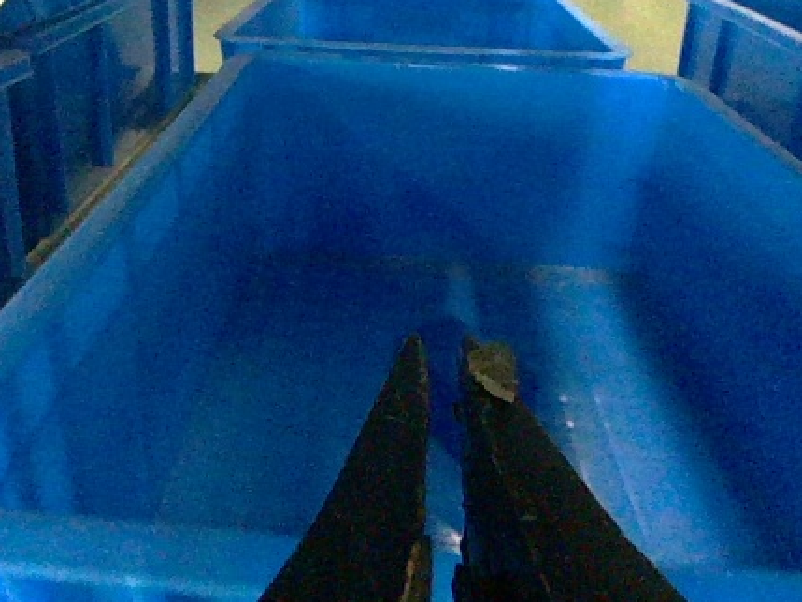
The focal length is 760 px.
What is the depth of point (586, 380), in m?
0.47
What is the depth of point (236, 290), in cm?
50.2
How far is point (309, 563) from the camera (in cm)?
6.4
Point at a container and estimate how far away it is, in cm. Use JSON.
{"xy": [344, 14], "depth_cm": 97.3}
